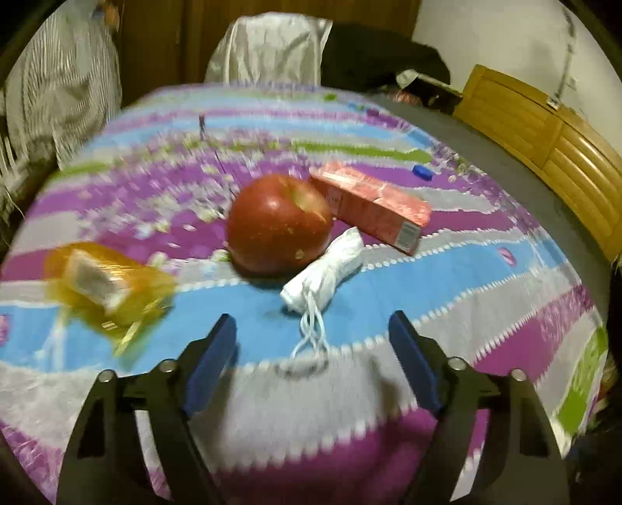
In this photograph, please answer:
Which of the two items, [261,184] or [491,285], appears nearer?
[261,184]

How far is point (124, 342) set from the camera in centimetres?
11.4

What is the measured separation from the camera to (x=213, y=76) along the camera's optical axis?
114.2 cm

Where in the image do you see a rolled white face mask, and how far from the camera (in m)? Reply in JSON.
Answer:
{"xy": [331, 268], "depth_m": 0.170}

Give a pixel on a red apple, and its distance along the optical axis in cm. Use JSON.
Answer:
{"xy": [278, 225], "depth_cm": 15.4}

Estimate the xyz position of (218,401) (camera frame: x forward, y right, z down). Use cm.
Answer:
(10.9, -5.4, 8.1)

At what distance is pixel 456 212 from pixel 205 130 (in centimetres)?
45.1

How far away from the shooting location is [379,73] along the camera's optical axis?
122.5 cm

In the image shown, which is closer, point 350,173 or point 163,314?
point 163,314

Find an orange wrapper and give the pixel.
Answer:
(105,284)

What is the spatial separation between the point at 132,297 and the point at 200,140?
305mm

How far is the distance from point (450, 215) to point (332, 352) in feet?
0.909

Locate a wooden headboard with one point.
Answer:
(544, 140)

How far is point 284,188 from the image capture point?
16.4 centimetres

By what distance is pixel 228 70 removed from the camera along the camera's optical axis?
1.007 m

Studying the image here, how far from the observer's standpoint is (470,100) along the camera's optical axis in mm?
1142

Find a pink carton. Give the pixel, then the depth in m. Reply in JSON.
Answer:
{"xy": [373, 208], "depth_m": 0.231}

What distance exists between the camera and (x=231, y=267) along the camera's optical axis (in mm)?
178

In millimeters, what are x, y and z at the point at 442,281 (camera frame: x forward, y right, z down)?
(207, 125, 24)

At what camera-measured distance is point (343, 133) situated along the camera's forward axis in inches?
18.43

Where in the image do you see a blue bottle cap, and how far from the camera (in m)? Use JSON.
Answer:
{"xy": [423, 172], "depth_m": 0.384}

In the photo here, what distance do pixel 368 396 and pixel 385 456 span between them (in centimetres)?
4.1

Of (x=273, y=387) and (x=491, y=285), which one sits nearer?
(x=273, y=387)
